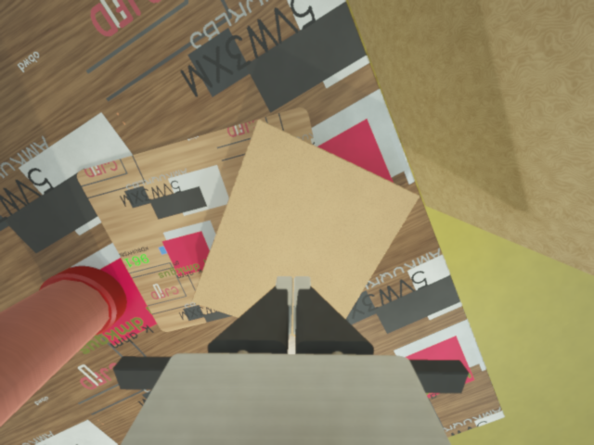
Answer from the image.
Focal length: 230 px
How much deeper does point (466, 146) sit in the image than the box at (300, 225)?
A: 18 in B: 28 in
A
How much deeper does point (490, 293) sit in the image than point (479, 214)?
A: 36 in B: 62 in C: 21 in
C
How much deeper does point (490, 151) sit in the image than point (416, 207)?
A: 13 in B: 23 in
A
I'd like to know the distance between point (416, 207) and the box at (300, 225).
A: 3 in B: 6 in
B
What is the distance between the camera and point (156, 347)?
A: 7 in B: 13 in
B
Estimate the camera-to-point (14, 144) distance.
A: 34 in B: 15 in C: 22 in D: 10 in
D
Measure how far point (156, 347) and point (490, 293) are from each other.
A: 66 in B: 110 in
A
